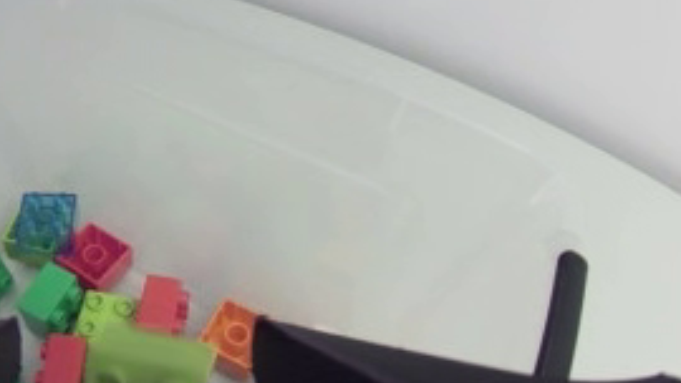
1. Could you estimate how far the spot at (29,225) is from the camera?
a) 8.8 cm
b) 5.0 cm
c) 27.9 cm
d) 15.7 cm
c
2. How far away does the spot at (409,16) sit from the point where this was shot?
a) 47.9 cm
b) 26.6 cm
a
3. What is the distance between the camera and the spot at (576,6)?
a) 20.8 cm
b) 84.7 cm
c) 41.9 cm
c
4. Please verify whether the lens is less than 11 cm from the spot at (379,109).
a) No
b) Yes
a
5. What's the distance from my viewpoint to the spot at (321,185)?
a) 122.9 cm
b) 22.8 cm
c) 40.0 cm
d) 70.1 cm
b
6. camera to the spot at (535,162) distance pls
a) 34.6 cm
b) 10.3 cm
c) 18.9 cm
c
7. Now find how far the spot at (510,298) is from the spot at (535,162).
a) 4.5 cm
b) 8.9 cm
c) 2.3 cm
a
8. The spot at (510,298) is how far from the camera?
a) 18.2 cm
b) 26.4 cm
a
